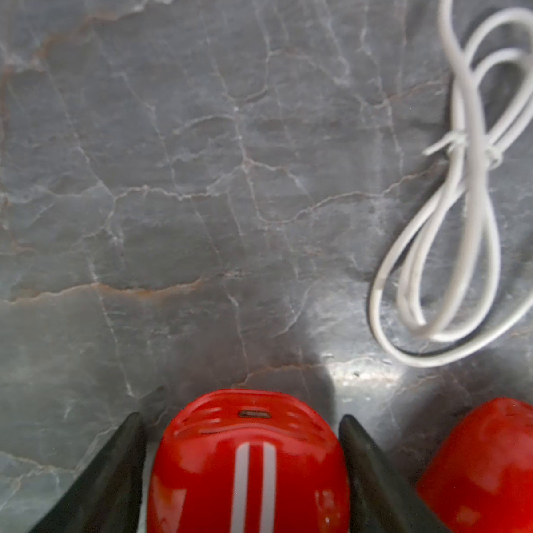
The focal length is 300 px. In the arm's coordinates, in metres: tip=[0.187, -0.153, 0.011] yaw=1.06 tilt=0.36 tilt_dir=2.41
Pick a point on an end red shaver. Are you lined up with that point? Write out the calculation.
End red shaver: pixel (248, 471)
Going straight down, the gripper lands at: (244, 431)
Error right in the image ≈ -0.001 m
Error up in the image ≈ 0.008 m (as if seen from straight overhead; perspective puts the point's pixel below the landing spot)
Image right, in the arm's axes = (cos(yaw), sin(yaw)) = (cos(1.06), sin(1.06)) = (0.489, 0.872)
Image up, in the arm's axes = (-sin(yaw), cos(yaw)) = (-0.872, 0.489)
Move = error right · image right + error up · image up = -0.001 · (0.489, 0.872) + 0.008 · (-0.872, 0.489) = (-0.007, 0.003) m
Goal = tip + move = (0.187, -0.153) + (-0.007, 0.003) = (0.180, -0.150) m
Length of the move = √((-0.007)² + 0.003²) = 0.008 m
Lined up (within 0.02 m)? 0.008 < 0.02, so yes
